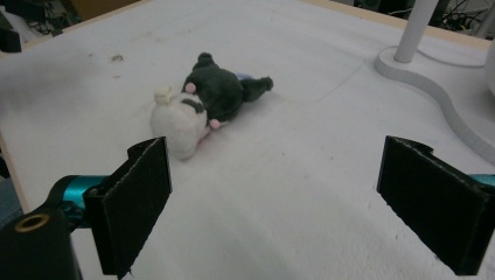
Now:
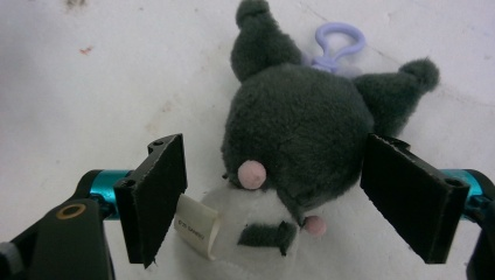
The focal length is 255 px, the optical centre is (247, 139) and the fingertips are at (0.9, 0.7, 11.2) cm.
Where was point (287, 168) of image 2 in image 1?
[204, 88]
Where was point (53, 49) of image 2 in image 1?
[96, 76]
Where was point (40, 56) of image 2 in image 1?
[86, 78]
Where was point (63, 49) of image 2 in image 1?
[102, 76]
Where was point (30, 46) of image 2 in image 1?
[82, 74]
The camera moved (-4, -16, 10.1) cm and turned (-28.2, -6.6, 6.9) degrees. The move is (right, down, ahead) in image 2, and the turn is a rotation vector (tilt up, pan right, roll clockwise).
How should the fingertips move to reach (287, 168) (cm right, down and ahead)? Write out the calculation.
Same point in image 1: (204, 88)
Lens distortion: small
Without the rotation = (204, 88) rotated by (28.2, 6.6, -6.9) degrees = (211, -63)
Shift in y = -63 - 168 = -231 px
Pixels from centre = -63 - 139 = -202 px
Depth = (focal length · move down - pixels from centre · move ahead) / shift = (255 · (-16) - (-202) · 10.1) / (-231) = (-4080 - (-2040.2)) / (-231) = -2039.8 / (-231) = 8.8 cm
Right of the camera = (x - centre x) · depth / focal length = (287 - 247) · 8.8 / 255 = 1.4 cm
Down from the camera = (y - centre y) · depth / focal length = (168 - 139) · 8.8 / 255 = 1.0 cm
Offset = (right, down, depth) - fingertips = (1.4, 1.0, 8.8) - (0.9, 0.7, 11.2) = (0.5, 0.3, -2.4) cm
Between the fingers? yes
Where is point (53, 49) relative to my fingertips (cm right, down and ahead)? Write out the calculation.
Same point in image 1: (96, 76)
Lens distortion: small
Without the rotation = (96, 76) rotated by (28.2, 6.6, -6.9) degrees = (84, -55)
Shift in y = -55 - 49 = -104 px
Pixels from centre = -55 - 139 = -194 px
Depth = (focal length · move down - pixels from centre · move ahead) / shift = (255 · (-16) - (-194) · 10.1) / (-104) = (-4080 - (-1959.4)) / (-104) = -2120.6 / (-104) = 20.4 cm
Right of the camera ≈ -15.7 cm
Down from the camera ≈ -7.3 cm
Offset = (right, down, depth) - fingertips = (-15.7, -7.3, 20.4) - (0.9, 0.7, 11.2) = (-16.6, -8.0, 9.2) cm
Between the fingers? no
